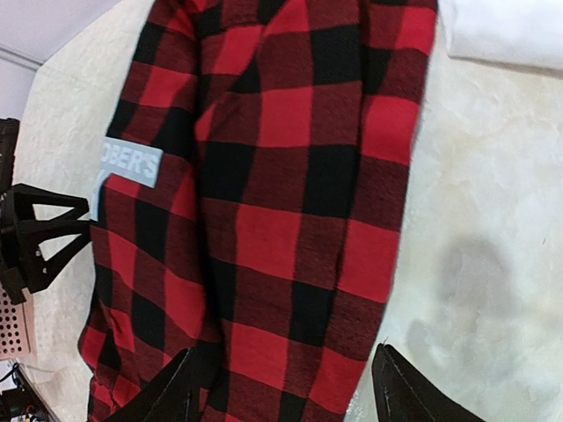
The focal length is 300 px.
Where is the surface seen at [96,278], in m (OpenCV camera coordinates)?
(-0.171, 0.062, 0.234)

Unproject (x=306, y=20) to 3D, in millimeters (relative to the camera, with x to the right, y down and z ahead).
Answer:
(15, -119, 163)

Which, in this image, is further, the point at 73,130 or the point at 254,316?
the point at 73,130

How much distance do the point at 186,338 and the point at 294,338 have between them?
0.231 ft

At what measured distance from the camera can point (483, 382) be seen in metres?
0.12

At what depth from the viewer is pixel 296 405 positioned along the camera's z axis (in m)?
0.16

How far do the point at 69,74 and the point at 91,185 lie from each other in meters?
0.27

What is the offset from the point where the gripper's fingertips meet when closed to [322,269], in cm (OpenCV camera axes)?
(2.0, -2.1, 6.5)

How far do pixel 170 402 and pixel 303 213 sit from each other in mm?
119

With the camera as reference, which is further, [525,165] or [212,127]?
[212,127]

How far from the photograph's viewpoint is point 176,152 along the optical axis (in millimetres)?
189

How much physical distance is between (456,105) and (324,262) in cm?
11.8

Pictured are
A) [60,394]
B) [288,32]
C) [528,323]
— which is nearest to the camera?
[528,323]

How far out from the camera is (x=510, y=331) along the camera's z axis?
0.12 metres

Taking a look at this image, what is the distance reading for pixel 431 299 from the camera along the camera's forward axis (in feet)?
0.47

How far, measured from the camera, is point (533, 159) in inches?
4.91

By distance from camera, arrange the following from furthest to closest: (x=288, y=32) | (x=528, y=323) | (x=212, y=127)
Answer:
(x=212, y=127) → (x=288, y=32) → (x=528, y=323)

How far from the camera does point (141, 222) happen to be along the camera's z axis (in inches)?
7.72

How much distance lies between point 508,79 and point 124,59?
0.38 metres

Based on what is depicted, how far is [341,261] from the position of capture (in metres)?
0.16

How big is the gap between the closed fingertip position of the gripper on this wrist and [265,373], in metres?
0.09

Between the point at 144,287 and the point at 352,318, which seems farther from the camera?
the point at 144,287

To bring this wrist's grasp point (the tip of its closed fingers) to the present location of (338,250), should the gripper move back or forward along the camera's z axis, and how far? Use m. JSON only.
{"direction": "forward", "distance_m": 0.063}

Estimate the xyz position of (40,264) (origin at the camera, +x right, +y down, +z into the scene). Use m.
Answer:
(-0.208, 0.046, 0.195)

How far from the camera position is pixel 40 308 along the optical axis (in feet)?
1.17

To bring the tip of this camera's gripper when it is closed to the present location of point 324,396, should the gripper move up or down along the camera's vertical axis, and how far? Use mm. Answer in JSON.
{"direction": "down", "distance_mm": 59}

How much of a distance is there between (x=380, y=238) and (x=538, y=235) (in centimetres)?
9.2
